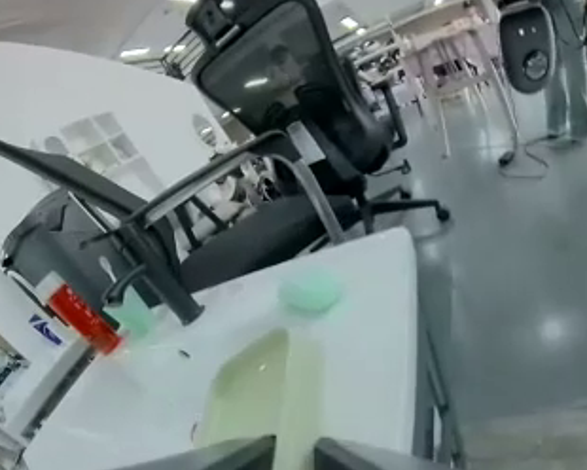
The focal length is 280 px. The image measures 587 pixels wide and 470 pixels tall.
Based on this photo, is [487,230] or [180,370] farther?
[487,230]

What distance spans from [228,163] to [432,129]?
8.844 feet

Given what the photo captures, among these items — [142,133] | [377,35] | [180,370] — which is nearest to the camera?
[180,370]

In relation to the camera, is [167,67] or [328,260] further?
[167,67]

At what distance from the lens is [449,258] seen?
0.968 meters

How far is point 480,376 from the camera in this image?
1.805 feet

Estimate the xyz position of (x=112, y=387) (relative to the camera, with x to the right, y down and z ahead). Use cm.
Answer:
(-30.8, 24.0, 38.6)

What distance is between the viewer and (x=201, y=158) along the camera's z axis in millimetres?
3888

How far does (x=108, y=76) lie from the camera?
296.6 centimetres

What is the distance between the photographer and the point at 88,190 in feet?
1.530

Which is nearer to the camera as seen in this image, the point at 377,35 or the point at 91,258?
the point at 91,258

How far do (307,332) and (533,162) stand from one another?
1.669m

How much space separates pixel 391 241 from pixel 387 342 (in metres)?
0.143

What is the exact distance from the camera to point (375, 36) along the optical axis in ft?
17.017

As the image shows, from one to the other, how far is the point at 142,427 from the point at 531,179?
5.407 feet

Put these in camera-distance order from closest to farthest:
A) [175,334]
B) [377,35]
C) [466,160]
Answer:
[175,334] < [466,160] < [377,35]

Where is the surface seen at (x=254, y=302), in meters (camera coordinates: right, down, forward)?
(-0.051, 0.086, 0.362)

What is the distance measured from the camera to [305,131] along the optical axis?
0.987 meters

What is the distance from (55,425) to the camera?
38.0 centimetres

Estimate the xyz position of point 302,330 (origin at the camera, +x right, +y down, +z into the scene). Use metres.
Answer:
(0.008, 0.092, 0.263)

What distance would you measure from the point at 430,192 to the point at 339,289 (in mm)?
1429

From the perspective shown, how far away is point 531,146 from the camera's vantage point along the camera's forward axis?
1.402 m

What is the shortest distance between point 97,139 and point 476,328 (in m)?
3.351
